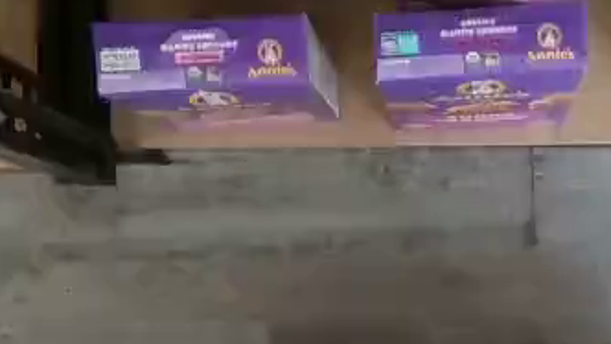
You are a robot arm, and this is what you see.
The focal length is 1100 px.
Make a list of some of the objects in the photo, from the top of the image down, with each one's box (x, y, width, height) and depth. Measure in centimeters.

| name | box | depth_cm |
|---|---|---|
| purple Annie's box | [375, 2, 212, 127] | 72.1 |
| purple Annie's box | [92, 15, 247, 110] | 72.5 |

